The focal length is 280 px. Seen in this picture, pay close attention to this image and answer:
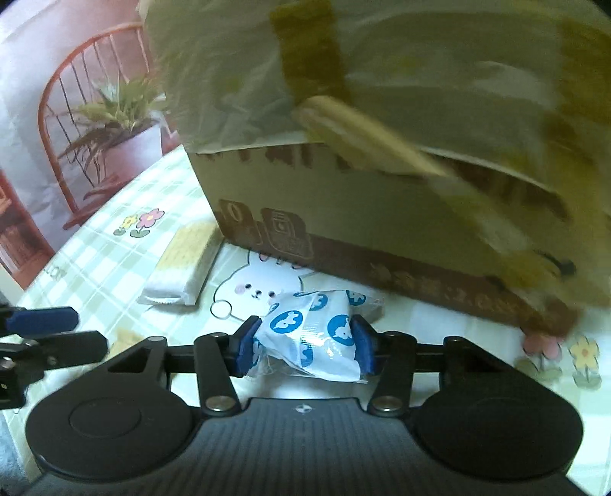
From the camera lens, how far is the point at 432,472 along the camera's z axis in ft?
0.11

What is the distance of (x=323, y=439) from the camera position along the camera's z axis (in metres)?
0.05

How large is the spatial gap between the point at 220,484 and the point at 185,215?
1.021ft

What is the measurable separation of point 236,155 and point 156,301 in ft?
0.42

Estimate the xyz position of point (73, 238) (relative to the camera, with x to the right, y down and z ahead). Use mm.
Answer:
(-375, -23, 350)

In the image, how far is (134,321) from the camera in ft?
0.68

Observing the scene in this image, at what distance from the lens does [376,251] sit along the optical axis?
16.5 cm

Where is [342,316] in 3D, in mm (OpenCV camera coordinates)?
(16, 28, 119)

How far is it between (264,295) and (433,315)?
0.390 feet

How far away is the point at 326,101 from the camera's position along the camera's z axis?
11.1 centimetres

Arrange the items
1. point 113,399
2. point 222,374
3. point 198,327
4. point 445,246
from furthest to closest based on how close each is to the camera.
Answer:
point 198,327 → point 445,246 → point 222,374 → point 113,399

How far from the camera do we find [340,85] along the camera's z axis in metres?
0.10

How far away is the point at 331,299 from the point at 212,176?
0.424ft

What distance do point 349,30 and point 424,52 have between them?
0.03 m

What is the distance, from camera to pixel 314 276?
0.681ft

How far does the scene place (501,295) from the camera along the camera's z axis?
0.13 metres

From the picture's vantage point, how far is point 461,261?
135 millimetres

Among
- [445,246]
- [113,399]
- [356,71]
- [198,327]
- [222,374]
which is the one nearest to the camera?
[113,399]

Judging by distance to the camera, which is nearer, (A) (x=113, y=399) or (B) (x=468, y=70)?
(A) (x=113, y=399)

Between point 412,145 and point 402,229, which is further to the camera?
point 402,229

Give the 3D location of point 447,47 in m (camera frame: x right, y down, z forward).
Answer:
(0.050, -0.071, 0.071)

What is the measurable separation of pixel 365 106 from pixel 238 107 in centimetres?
7.0

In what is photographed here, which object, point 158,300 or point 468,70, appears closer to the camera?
point 468,70
